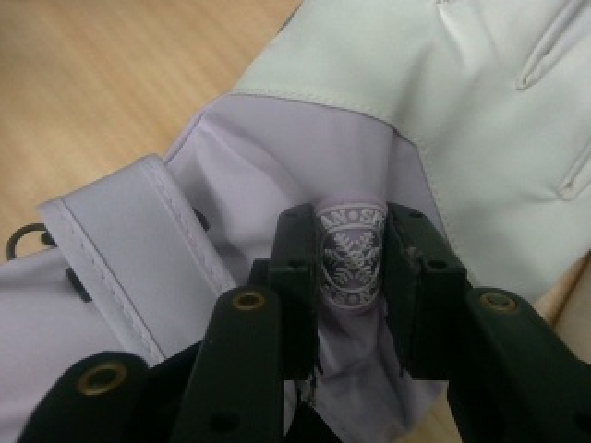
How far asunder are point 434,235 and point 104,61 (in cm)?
16.4

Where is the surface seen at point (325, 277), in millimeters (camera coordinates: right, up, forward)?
(8, -14, 101)

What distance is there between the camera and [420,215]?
10.1 cm

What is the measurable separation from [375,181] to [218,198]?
0.155 ft

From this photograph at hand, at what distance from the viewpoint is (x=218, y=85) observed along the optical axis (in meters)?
0.17

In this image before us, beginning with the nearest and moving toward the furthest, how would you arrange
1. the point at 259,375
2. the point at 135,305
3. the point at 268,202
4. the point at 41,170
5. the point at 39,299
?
the point at 259,375
the point at 135,305
the point at 268,202
the point at 39,299
the point at 41,170

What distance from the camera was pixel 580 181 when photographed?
0.426 ft

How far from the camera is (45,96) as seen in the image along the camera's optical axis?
0.17 m

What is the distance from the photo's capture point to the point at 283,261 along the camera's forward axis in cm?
8.0

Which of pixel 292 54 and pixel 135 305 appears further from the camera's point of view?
pixel 292 54

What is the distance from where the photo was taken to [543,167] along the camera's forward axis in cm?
13.1

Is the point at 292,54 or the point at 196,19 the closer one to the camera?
the point at 292,54

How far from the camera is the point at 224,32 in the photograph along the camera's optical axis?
181 mm

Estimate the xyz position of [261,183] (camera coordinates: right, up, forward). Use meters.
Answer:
(-0.010, 0.011, 0.117)

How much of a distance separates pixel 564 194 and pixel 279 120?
9.9 centimetres

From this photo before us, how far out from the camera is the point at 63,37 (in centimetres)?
18.2

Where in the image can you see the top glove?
(475, 111)

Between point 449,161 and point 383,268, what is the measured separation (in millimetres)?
58
